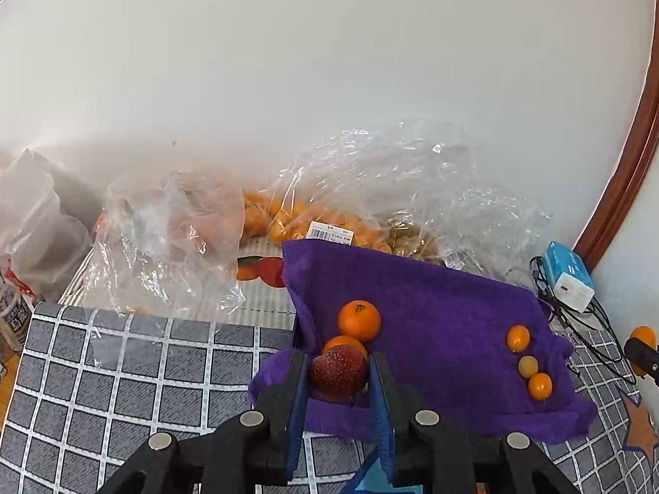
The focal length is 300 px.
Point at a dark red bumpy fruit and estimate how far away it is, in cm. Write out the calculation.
Pixel: (338, 370)
Opposite edges: (329, 351), (350, 399)
Size in the image = √((350 - 329)² + (399 - 351)²) = 52 px
True size ≈ 2.0 cm
Distance from the camera = focal length · true size / size in the image = 300 · 2.0 / 52 = 11.5 cm
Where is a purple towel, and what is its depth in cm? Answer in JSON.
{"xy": [441, 306], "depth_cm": 36.6}
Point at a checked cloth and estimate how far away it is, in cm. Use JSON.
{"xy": [135, 385], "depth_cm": 20.5}
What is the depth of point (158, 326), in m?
0.244
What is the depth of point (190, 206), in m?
0.304
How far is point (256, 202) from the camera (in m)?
0.396
